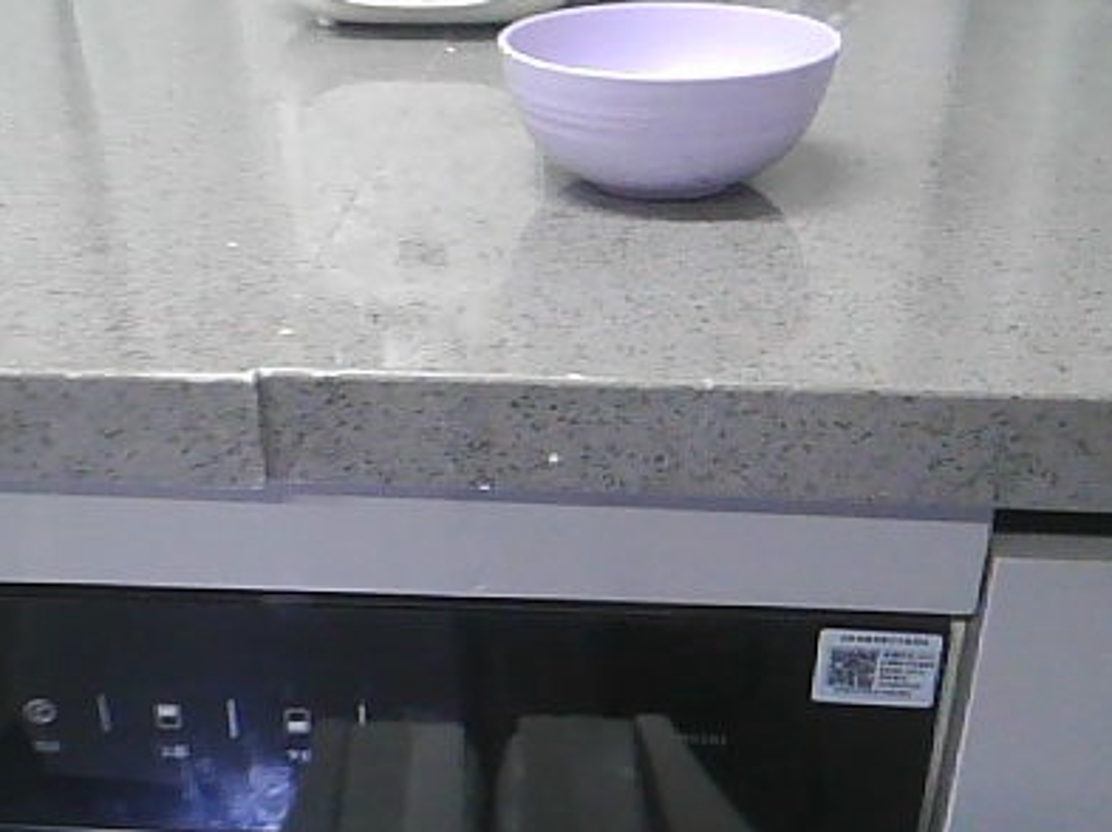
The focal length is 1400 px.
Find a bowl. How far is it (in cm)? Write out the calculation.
Position in the image: (649, 97)
Edge pixels: (516, 99), (819, 99)
Size in pixels = 819 - 516 = 303 px
True size ≈ 11.5 cm
Depth = focal length · true size / size in pixels = 1400 · 11.5 / 303 = 53.1 cm
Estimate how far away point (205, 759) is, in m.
0.522
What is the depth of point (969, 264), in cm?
49.7
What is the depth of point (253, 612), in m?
0.488
